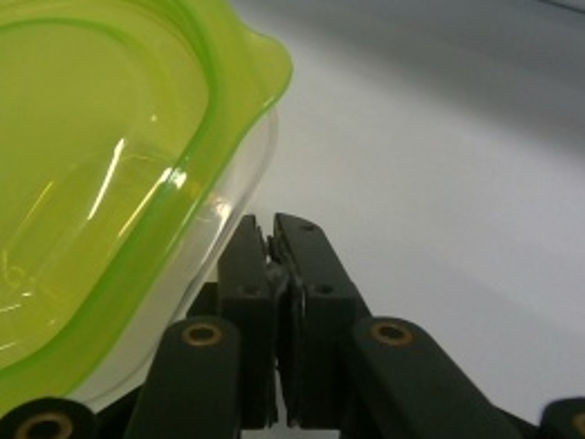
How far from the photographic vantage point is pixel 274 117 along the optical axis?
0.151 meters

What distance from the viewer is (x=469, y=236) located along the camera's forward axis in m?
0.128

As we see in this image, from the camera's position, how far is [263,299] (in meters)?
0.078

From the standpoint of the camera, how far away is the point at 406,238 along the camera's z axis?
129mm

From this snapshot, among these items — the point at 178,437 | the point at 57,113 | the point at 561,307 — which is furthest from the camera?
the point at 57,113

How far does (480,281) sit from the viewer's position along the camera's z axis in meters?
0.122

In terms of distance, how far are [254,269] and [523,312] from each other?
0.222ft

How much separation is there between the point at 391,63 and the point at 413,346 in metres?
0.107

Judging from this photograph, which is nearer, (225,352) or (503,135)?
(225,352)

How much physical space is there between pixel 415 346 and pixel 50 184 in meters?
0.132

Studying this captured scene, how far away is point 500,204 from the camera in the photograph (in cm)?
13.0

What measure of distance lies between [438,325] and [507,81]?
7.3 cm

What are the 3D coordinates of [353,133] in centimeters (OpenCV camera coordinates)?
(1.7, -2.5, 14.6)

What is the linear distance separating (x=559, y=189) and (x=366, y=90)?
0.058m

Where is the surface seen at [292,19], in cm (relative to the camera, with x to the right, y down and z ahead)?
(-0.1, -6.9, 16.9)

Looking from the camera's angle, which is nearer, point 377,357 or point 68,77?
point 377,357

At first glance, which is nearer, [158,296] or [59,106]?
[158,296]

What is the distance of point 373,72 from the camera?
0.154 metres

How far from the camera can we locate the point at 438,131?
0.142m

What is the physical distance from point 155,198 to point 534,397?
4.18 inches

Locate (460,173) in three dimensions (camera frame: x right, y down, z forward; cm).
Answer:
(4.3, -1.2, 13.5)

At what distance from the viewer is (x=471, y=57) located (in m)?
0.151

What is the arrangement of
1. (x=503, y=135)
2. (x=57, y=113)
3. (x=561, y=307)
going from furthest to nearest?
(x=57, y=113) → (x=503, y=135) → (x=561, y=307)
